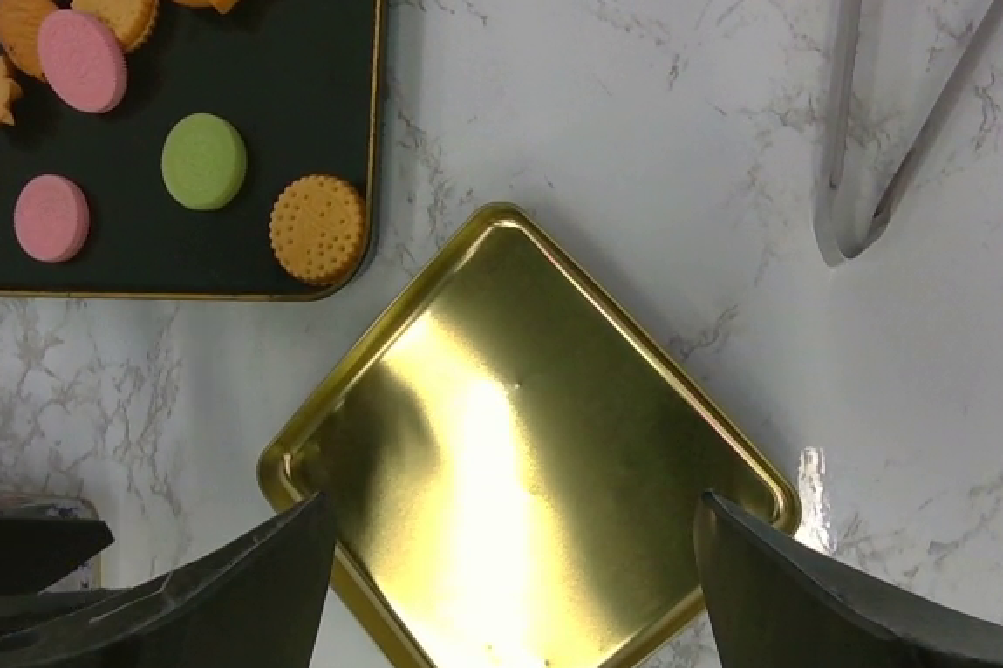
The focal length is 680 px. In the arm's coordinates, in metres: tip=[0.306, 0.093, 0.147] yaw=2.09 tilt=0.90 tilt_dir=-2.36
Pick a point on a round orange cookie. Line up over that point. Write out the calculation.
Round orange cookie: pixel (25, 34)
Going straight down, the gripper lands at: (619, 469)
Error right in the picture ≈ -0.289 m
Error up in the picture ≈ 0.215 m
Picture right, in the arm's axes = (cos(yaw), sin(yaw)) = (cos(2.09), sin(2.09)) = (-0.496, 0.868)
Picture up, in the arm's axes = (-sin(yaw), cos(yaw)) = (-0.868, -0.496)
Move = error right × picture right + error up × picture up = -0.289 × (-0.496, 0.868) + 0.215 × (-0.868, -0.496) = (-0.043, -0.357) m
New position = tip + move = (0.306, 0.093) + (-0.043, -0.357) = (0.263, -0.264) m
Distance to move = √((-0.043)² + (-0.357)²) = 0.360 m
Lined up before moving (within 0.02 m)? 0.360 ≥ 0.02, so no
